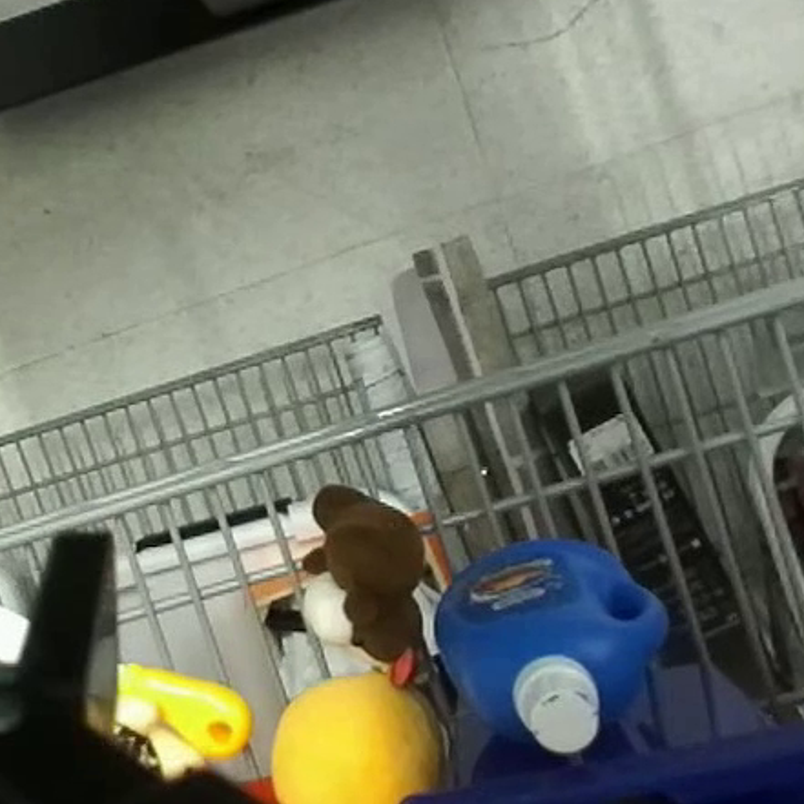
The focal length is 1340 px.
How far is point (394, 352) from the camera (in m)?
1.067
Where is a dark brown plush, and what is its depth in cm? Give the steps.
Pixel: (372, 551)
Opposite edges: (360, 648), (369, 499)
Apparent size = √((369 - 360)² + (648 - 499)²) = 149 px
Actual size ≈ 5.5 cm
Depth = focal length · actual size / apparent size = 1340 · 5.5 / 149 = 49.5 cm
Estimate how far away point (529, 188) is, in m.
1.181
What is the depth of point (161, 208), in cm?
122.6
